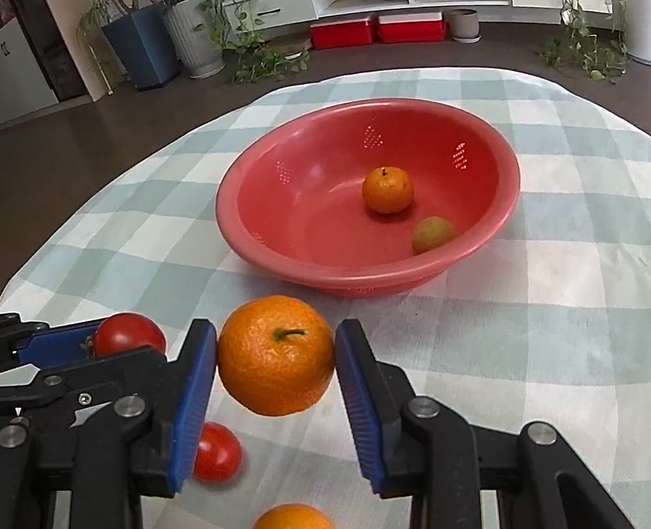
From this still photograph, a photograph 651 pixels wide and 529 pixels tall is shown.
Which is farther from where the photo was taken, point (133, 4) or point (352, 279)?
point (133, 4)

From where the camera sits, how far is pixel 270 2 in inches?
69.11

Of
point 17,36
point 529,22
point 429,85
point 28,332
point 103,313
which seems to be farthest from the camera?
point 17,36

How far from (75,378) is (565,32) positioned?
87.68 inches

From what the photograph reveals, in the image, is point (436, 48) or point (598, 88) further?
point (436, 48)

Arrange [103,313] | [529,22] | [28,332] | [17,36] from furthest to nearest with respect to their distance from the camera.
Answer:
[17,36] > [529,22] > [103,313] > [28,332]

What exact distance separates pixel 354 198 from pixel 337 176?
0.084ft

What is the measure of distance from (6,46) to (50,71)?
648mm

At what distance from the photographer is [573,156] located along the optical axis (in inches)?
11.76

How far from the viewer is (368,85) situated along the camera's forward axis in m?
0.47

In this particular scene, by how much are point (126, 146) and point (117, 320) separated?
1951 mm

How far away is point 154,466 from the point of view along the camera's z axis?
6.5 centimetres

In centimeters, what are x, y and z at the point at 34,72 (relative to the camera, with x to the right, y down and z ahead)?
(-244.0, -161.1, 251.7)

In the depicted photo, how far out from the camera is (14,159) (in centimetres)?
225.6

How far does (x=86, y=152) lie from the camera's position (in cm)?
188.7

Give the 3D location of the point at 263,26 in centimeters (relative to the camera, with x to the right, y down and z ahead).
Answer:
(-30.1, -125.0, 186.2)

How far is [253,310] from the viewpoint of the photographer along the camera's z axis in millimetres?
122

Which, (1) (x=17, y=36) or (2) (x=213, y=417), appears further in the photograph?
(1) (x=17, y=36)

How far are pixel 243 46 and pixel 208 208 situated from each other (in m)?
1.99

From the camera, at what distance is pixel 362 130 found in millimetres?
319

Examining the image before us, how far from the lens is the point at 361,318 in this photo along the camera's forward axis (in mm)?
237

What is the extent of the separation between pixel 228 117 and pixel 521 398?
45.2 centimetres

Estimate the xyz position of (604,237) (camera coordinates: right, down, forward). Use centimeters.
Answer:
(19.6, -1.4, 23.5)
